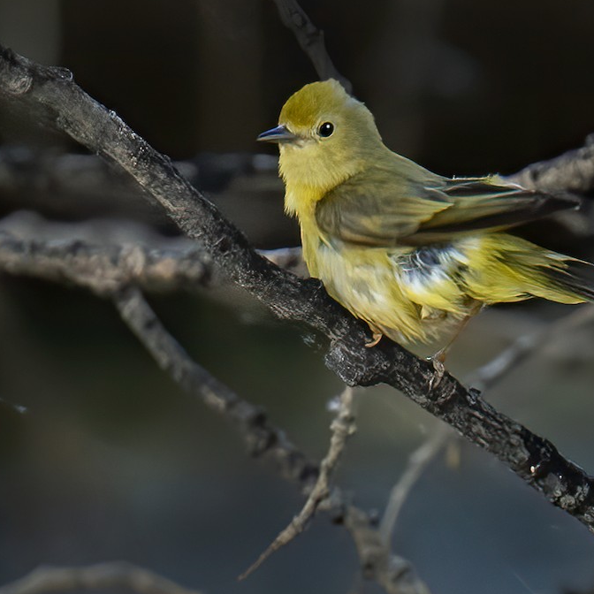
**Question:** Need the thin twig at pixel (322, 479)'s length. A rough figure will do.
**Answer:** 6 centimeters

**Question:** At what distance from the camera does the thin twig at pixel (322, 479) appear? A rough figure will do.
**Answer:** 44 centimeters

